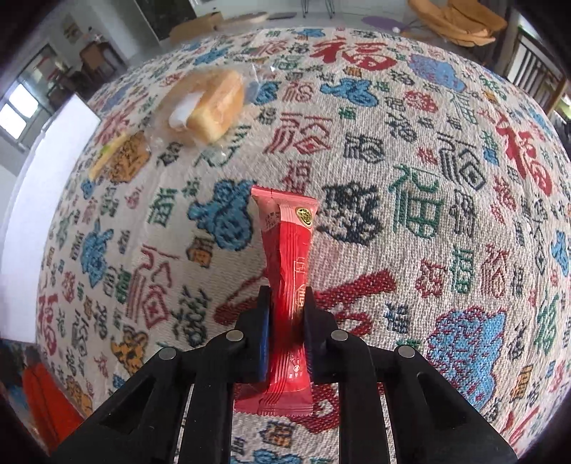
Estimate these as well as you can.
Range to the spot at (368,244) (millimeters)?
135
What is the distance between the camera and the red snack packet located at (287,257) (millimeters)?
108
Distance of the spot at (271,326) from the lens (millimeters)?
98
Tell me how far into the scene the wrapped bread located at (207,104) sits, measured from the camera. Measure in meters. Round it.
0.15
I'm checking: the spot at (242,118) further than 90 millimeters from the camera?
yes
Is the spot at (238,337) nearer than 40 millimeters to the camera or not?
no
